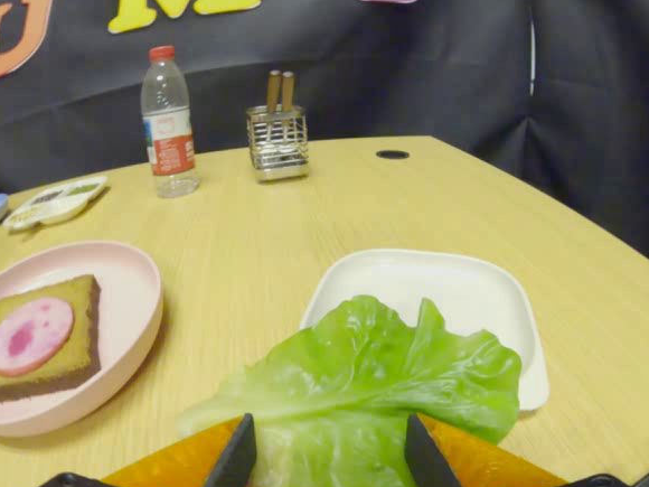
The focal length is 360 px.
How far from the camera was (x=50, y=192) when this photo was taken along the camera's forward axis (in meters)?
0.497

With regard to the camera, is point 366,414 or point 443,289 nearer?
point 366,414

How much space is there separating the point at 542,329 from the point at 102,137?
90.0 centimetres

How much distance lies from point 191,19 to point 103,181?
1.600 feet

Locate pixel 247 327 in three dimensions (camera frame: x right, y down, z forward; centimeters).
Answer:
(-4.9, 6.0, 22.0)

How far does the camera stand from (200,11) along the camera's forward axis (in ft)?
2.029

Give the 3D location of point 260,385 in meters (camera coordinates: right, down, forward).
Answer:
(-0.030, 0.072, 0.147)

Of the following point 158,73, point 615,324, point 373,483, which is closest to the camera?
point 373,483

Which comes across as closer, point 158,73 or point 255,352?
point 255,352

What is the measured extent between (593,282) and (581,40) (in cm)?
77.7

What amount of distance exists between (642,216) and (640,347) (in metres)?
0.610

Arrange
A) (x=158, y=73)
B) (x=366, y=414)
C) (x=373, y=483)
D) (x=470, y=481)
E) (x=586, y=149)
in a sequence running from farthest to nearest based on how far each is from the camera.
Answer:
(x=586, y=149)
(x=158, y=73)
(x=366, y=414)
(x=373, y=483)
(x=470, y=481)

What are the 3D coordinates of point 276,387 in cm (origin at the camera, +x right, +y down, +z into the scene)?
(-2.2, 7.2, 14.5)

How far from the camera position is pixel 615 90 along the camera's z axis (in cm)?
51.6

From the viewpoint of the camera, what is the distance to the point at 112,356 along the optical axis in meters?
0.181

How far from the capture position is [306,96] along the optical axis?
2.560ft

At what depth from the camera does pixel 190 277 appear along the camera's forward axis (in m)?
0.279

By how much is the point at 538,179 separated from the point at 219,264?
2.872 feet

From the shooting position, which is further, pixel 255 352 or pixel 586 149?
pixel 586 149

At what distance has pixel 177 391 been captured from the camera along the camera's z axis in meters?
0.168

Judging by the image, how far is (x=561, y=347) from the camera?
0.177 metres

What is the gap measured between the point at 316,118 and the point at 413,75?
0.277 m

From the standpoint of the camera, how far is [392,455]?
118 mm
